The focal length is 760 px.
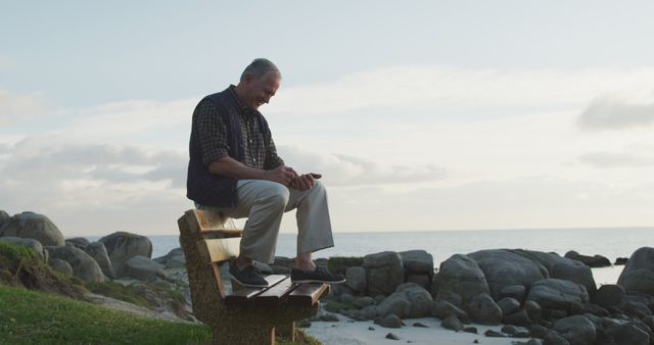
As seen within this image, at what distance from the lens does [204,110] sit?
5.52 m

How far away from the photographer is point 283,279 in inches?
254

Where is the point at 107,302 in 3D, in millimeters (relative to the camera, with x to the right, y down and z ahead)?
(-2993, 1779, 10445)

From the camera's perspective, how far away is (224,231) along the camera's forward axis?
5781 mm

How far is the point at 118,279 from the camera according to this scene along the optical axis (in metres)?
18.9

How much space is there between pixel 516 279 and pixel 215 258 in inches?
598

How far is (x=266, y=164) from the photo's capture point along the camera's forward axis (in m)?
6.35

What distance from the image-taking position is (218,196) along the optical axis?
5383 mm

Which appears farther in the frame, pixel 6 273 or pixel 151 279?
pixel 151 279

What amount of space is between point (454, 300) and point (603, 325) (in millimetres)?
3480

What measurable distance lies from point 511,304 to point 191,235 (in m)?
12.4

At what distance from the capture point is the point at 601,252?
2430 inches

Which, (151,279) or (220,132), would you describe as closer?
(220,132)

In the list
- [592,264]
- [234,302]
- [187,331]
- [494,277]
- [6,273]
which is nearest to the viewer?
[234,302]

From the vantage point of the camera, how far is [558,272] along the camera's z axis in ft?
70.1

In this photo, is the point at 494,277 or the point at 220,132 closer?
the point at 220,132

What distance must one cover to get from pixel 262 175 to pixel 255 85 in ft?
2.31

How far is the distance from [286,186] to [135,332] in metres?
2.14

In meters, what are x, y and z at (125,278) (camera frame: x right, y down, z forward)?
(-4.97, 2.60, 18.83)

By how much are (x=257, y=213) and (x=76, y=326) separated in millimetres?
2391

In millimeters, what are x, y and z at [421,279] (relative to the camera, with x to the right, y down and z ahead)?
(2415, 2729, 19547)

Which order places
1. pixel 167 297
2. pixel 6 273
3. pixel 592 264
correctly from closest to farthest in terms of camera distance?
pixel 6 273 → pixel 167 297 → pixel 592 264

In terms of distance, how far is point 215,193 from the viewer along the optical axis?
540cm
